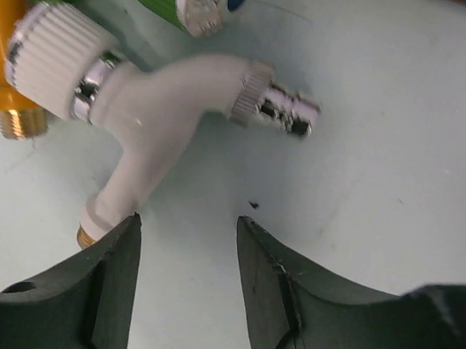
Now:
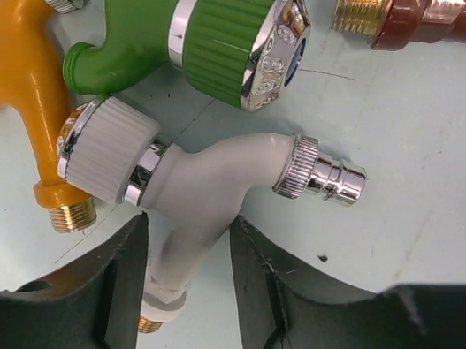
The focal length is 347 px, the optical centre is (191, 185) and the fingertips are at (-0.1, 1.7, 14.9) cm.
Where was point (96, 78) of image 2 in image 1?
out of view
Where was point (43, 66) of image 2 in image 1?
out of view
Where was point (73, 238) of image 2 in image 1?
[23, 148]
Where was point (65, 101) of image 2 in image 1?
[20, 0]
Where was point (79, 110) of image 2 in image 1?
[27, 11]
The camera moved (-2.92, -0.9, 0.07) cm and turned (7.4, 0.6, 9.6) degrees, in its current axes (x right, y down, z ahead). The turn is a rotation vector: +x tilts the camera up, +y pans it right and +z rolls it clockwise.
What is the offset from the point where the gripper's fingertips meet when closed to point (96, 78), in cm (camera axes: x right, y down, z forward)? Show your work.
Same point in image 1: out of view, so can't triangulate
Depth ≈ 13.4 cm
Right of the camera = (x − centre x) × depth / focal length = (96 − 191) × 13.4 / 347 = -3.7 cm
Down from the camera = (y − centre y) × depth / focal length = (78 − 185) × 13.4 / 347 = -4.1 cm
Offset = (right, down, depth) − fingertips = (-3.7, -4.1, 13.4) − (-0.1, 1.7, 14.9) = (-3.6, -5.8, -1.5) cm
Between the fingers? no
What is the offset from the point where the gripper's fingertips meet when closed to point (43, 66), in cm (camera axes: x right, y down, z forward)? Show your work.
Same point in image 1: out of view, so can't triangulate
Depth ≈ 14.3 cm
Right of the camera = (x − centre x) × depth / focal length = (43 − 191) × 14.3 / 347 = -6.1 cm
Down from the camera = (y − centre y) × depth / focal length = (66 − 185) × 14.3 / 347 = -4.9 cm
Offset = (right, down, depth) − fingertips = (-6.1, -4.9, 14.3) − (-0.1, 1.7, 14.9) = (-6.0, -6.6, -0.6) cm
Between the fingers? no
